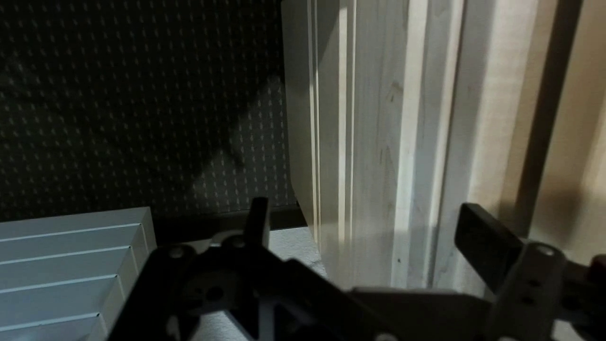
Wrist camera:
The depth of pixel 301,174 is 66 cm.
Of pixel 207,218 and the drawer at 494,104, nearest the camera position is the drawer at 494,104.
Comparing pixel 506,164 with pixel 370,114, the nearer to the camera is pixel 506,164.
The camera sees pixel 127,171 at a depth of 83 cm.
In terms of distance to the camera, between pixel 493,53 and pixel 166,171 the larger belongs to pixel 166,171.
